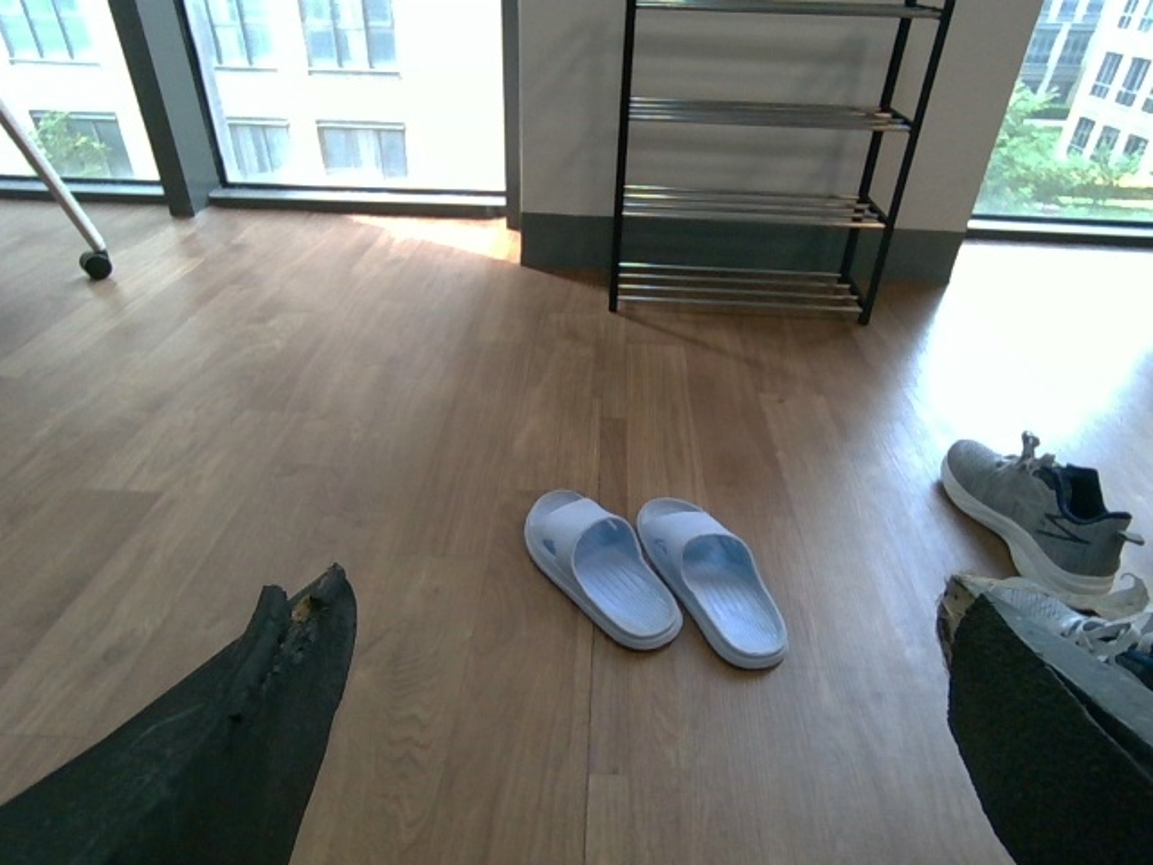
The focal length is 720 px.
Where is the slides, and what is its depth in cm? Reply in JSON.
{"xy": [624, 590], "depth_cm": 76.1}
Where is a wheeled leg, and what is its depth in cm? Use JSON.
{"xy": [98, 265], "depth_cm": 152.2}
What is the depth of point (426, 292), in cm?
147.9
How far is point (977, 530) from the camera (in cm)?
87.9
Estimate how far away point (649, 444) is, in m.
1.021
